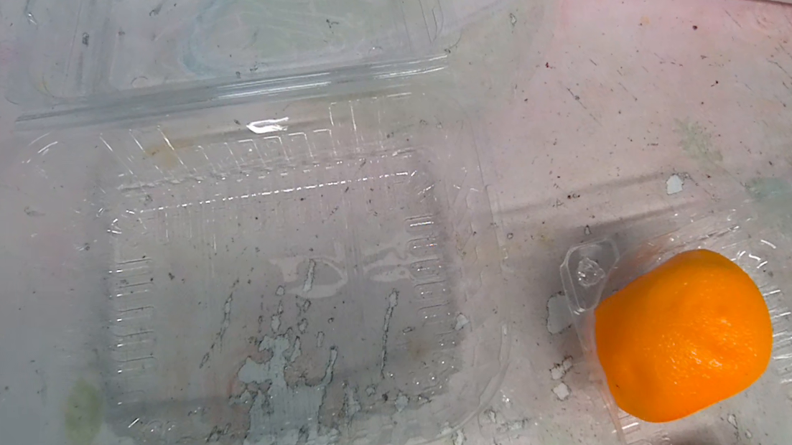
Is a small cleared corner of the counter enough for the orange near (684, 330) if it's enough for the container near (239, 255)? yes
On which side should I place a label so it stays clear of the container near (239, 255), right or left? right
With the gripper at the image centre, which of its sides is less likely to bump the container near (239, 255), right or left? right
